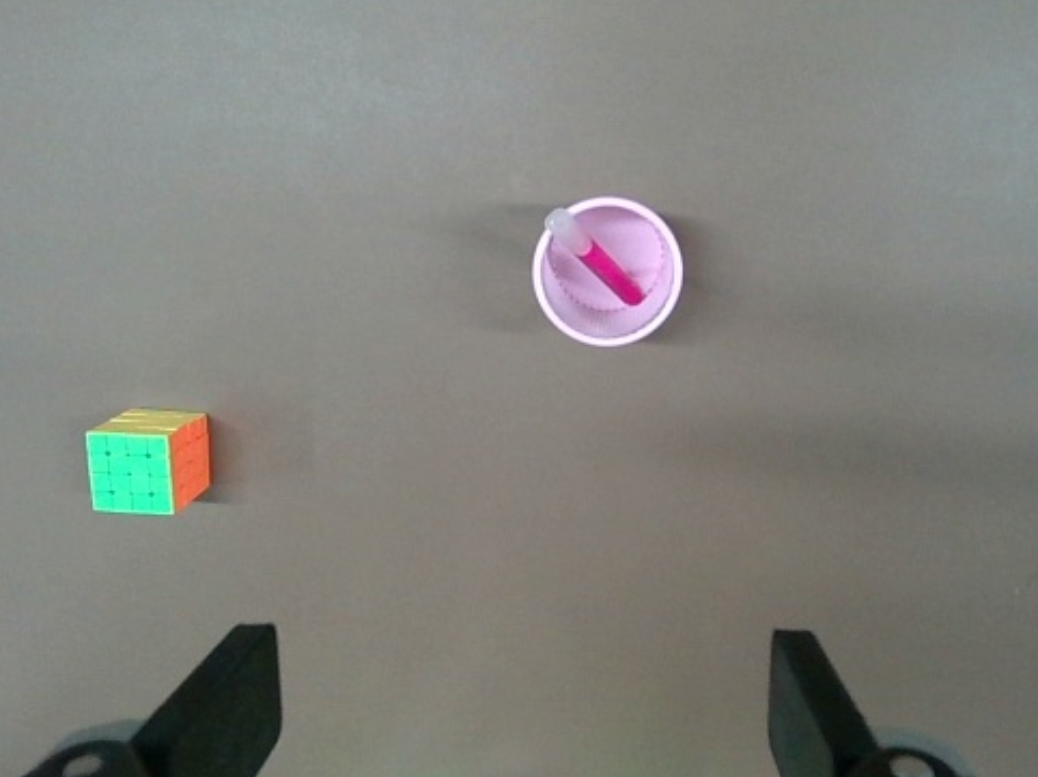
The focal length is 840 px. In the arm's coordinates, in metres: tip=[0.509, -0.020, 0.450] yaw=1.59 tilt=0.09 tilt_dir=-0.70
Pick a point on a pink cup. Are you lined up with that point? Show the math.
Pink cup: at (653, 302)
Going straight down, the gripper lands at: (597, 354)
Error right in the image ≈ 0.040 m
Error up in the image ≈ 0.042 m
Image right, in the arm's axes = (cos(yaw), sin(yaw)) = (cos(1.59), sin(1.59)) = (-0.019, 1.000)
Image up, in the arm's axes = (-sin(yaw), cos(yaw)) = (-1.000, -0.019)
Move = error right · image right + error up · image up = 0.040 · (-0.019, 1.000) + 0.042 · (-1.000, -0.019) = (-0.043, 0.039) m
New position = tip + move = (0.509, -0.020) + (-0.043, 0.039) = (0.466, 0.019) m
Length of the move = √((-0.043)² + 0.039²) = 0.058 m
Lined up (within 0.02 m)? 0.058 ≥ 0.02, so no
